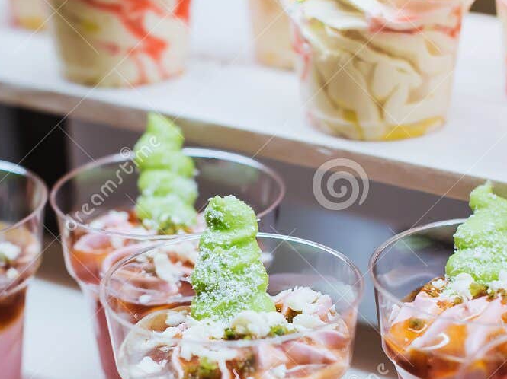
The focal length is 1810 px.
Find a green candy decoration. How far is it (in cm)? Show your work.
Location: (230, 265)
Endpoints: (229, 320), (230, 196)
Span in pixels = √((230 − 229)² + (320 − 196)²) = 124 px
Physical span ≈ 4.2 cm
Depth = focal length × physical span ÷ span in pixels = 1810 × 4.2 ÷ 124 = 61.3 cm
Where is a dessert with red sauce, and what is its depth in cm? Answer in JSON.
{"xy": [235, 368], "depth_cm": 58.3}
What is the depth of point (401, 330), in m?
0.603
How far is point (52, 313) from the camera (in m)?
0.772
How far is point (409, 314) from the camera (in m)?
0.600
